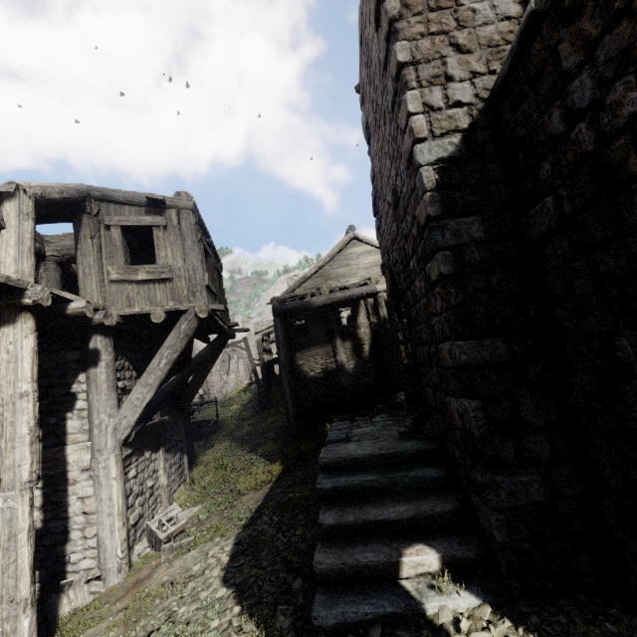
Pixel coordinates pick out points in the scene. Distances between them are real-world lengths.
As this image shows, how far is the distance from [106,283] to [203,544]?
6040 millimetres

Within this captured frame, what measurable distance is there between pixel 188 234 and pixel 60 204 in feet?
7.86

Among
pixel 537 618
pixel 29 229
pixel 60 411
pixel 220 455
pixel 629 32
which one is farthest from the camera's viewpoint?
pixel 220 455

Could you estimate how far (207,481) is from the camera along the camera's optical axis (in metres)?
10.2

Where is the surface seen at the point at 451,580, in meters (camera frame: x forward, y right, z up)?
(4.11, 1.71, -3.38)

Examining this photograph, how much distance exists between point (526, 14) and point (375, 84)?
397cm

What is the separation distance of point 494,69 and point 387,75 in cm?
187

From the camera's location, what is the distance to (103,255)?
7.31 meters

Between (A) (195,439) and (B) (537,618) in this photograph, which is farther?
(A) (195,439)

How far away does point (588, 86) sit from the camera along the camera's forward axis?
115 inches

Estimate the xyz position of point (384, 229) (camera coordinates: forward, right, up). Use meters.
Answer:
(8.84, 1.84, 2.47)

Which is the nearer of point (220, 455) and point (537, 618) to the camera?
point (537, 618)

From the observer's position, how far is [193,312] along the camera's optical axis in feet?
24.0

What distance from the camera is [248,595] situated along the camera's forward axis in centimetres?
486

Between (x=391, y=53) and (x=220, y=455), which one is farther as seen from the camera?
(x=220, y=455)

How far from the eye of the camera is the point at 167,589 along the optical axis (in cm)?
536

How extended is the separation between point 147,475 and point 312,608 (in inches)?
223

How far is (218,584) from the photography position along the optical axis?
523cm

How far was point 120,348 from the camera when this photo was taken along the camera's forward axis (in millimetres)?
7781

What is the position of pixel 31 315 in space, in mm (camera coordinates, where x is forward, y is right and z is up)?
(4902, -4420, 54)

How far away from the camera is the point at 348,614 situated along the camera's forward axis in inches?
155

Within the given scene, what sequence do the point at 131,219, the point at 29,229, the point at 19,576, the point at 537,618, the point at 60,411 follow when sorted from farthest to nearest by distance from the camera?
the point at 131,219
the point at 60,411
the point at 29,229
the point at 19,576
the point at 537,618

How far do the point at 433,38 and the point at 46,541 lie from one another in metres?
11.0
